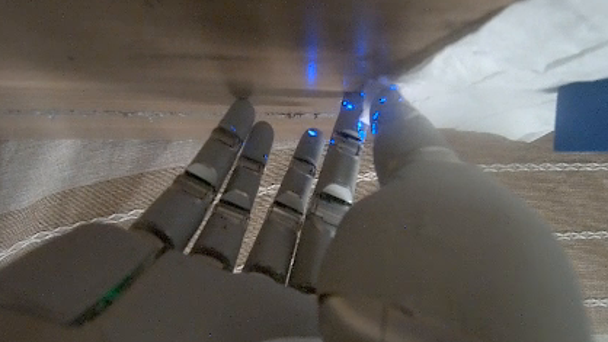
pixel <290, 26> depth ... 8.1 centimetres
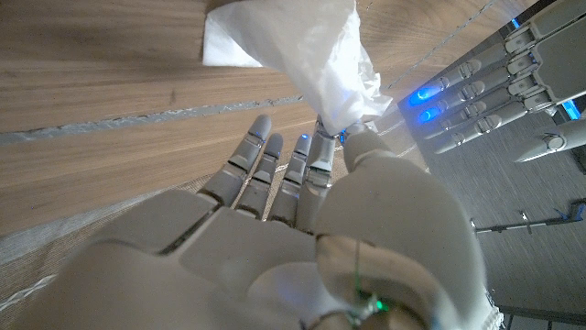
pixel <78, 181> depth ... 26.7 centimetres
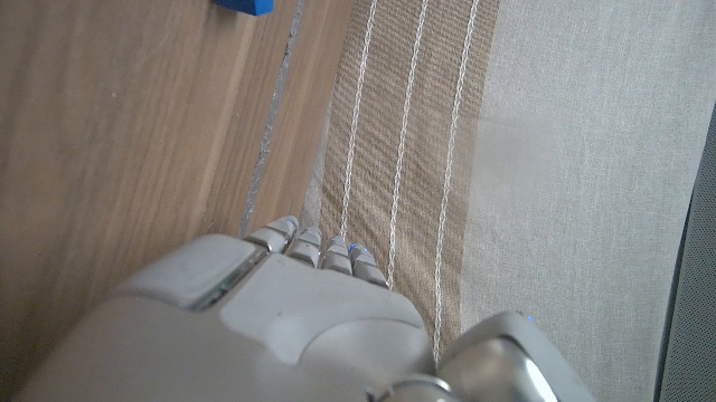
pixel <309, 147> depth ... 50.3 centimetres
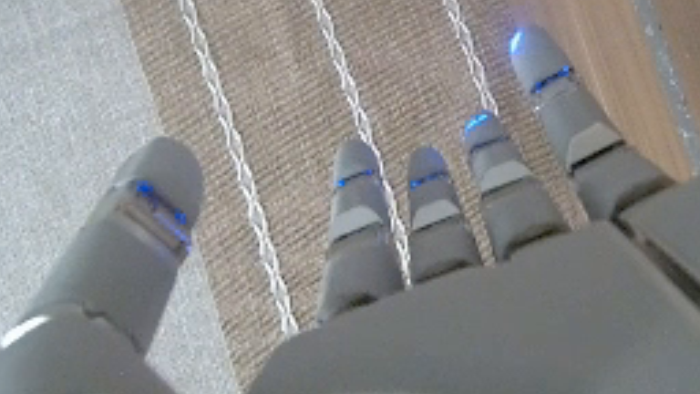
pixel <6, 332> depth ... 53.7 centimetres
